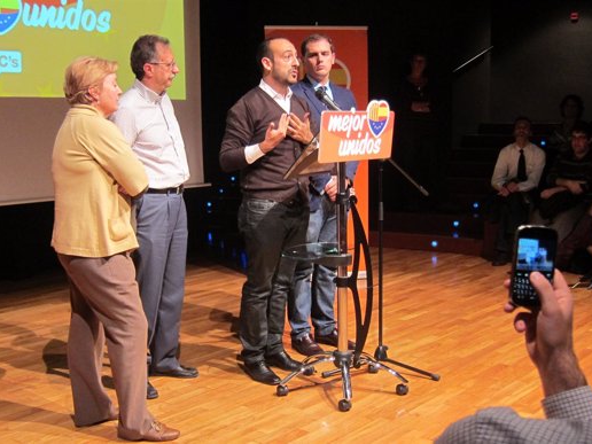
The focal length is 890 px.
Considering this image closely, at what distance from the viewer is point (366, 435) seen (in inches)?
142

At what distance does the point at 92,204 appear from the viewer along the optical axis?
3401 millimetres

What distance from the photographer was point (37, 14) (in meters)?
5.49

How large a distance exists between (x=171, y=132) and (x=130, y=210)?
0.62 m

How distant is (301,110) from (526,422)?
133 inches

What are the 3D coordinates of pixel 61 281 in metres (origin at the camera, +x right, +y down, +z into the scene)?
(-1.84, 0.47, 6.96)

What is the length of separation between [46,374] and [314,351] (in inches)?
54.4

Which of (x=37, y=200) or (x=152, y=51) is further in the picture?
(x=37, y=200)

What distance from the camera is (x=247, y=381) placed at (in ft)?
14.1

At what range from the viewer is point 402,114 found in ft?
29.6

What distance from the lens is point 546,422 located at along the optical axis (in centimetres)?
113

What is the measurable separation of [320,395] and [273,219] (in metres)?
0.84

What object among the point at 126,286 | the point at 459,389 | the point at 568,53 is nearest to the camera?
the point at 126,286

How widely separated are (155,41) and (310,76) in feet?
3.58

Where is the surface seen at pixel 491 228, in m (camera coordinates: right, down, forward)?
(1.69, 0.06, 7.77)

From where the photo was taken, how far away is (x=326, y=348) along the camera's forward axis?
492cm

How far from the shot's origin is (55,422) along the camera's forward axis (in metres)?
3.75

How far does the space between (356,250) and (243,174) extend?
0.65 metres

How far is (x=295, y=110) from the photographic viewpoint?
14.4 ft

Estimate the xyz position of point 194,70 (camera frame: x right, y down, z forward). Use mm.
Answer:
(-742, -1107, 6505)

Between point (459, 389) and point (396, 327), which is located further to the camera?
point (396, 327)

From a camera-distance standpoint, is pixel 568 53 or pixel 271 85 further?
pixel 568 53

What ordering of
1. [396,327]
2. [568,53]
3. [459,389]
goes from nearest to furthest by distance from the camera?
[459,389]
[396,327]
[568,53]
